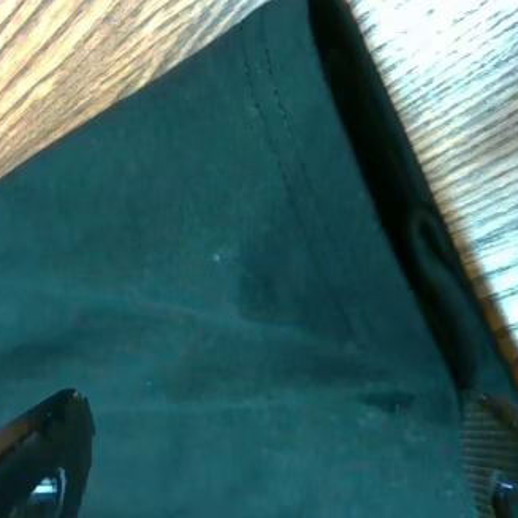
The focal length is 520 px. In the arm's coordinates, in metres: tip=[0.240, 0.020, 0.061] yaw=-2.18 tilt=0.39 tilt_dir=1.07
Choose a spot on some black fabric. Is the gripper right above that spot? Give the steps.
Black fabric: at (165, 274)
Spot straight below the gripper: (361, 259)
Error right in the image ≈ -0.067 m
Error up in the image ≈ -0.020 m
Image right, in the arm's axes = (cos(yaw), sin(yaw)) = (cos(-2.18), sin(-2.18)) = (-0.572, -0.820)
Image up, in the arm's axes = (-sin(yaw), cos(yaw)) = (0.820, -0.572)
Move = error right × image right + error up × image up = -0.067 × (-0.572, -0.820) + (-0.020) × (0.820, -0.572) = (0.022, 0.066) m
New position = tip + move = (0.240, 0.020) + (0.022, 0.066) = (0.262, 0.086) m
Length of the move = √(0.022² + 0.066²) = 0.070 m
Lined up (within 0.02 m)? 0.070 ≥ 0.02, so no
